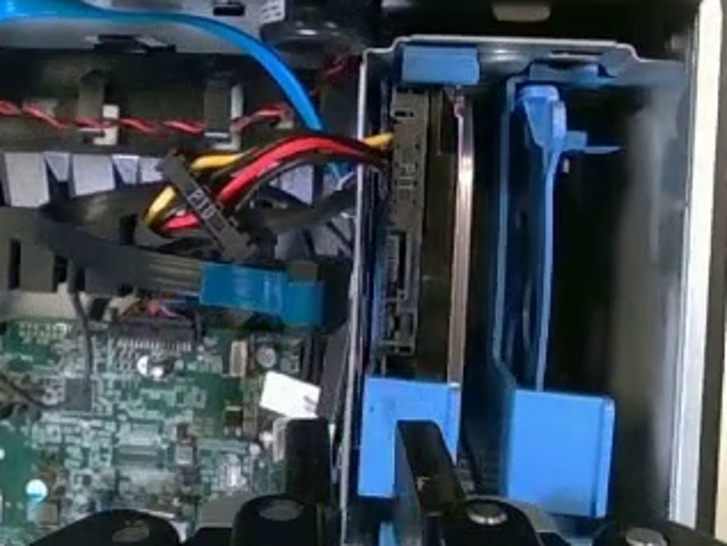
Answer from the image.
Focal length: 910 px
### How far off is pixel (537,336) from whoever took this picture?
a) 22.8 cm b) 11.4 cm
a

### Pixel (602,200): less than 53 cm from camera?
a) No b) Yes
b

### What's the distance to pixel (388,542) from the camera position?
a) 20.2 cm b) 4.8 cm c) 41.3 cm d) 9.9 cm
a

